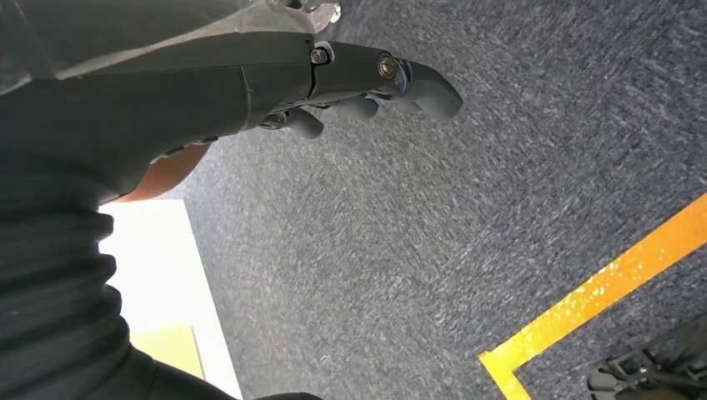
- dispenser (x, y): Not visible
